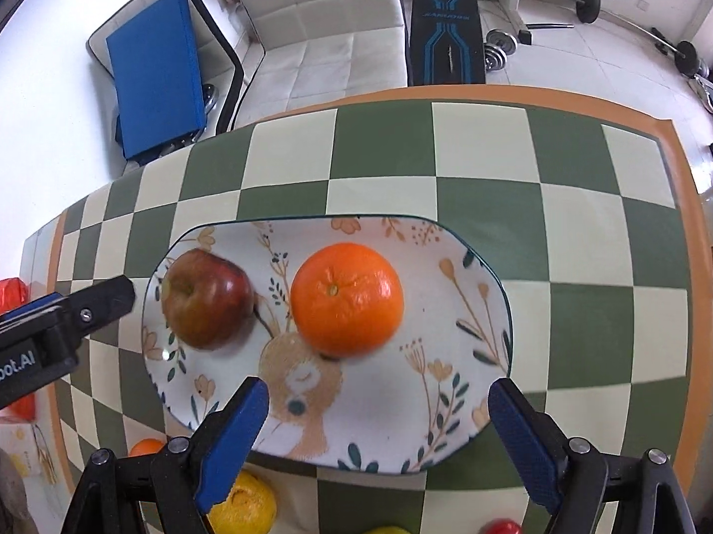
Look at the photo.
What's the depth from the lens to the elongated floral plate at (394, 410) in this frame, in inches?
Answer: 7 in
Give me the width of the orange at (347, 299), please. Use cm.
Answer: 6 cm
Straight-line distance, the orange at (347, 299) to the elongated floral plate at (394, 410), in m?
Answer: 0.08 m
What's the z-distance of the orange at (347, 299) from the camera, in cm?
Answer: 15 cm
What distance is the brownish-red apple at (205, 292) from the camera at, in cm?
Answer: 16 cm
